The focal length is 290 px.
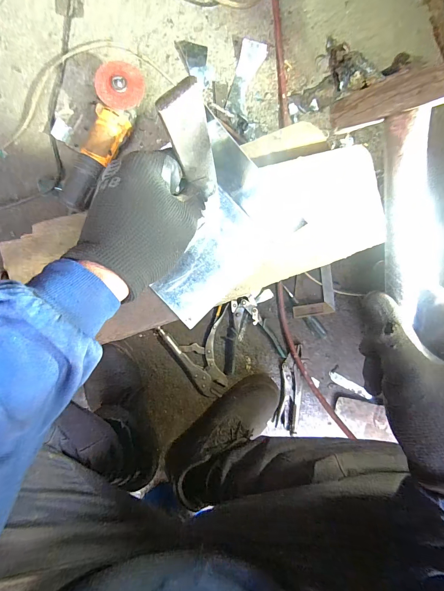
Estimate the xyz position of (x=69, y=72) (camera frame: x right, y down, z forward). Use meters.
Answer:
(-0.318, -0.467, 0.599)

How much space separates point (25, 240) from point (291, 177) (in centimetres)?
34.0

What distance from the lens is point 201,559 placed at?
0.27 metres

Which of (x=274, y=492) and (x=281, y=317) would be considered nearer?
(x=274, y=492)

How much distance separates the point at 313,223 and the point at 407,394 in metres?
0.24

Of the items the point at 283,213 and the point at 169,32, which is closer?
the point at 283,213

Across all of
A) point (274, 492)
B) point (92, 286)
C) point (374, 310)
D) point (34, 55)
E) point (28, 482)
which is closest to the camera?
point (92, 286)

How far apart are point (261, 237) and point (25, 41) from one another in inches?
26.53

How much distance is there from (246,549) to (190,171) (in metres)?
0.47

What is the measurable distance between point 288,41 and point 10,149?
65.8cm

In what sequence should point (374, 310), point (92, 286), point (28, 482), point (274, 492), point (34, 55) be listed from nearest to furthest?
point (92, 286) → point (374, 310) → point (28, 482) → point (274, 492) → point (34, 55)

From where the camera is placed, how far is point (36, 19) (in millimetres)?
594

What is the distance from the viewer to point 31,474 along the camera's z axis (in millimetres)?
254

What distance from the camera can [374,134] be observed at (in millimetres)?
689

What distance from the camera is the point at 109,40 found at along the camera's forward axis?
1.988ft

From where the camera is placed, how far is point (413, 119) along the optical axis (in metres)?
0.18

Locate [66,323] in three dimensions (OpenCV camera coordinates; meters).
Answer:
(-0.099, 0.018, 0.184)

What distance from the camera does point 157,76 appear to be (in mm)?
625

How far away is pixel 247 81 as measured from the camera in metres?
0.65

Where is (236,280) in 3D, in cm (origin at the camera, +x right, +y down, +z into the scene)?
(1.9, -2.0, 37.1)

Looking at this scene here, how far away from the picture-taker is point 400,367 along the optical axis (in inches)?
8.21

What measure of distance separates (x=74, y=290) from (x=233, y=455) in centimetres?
43.9
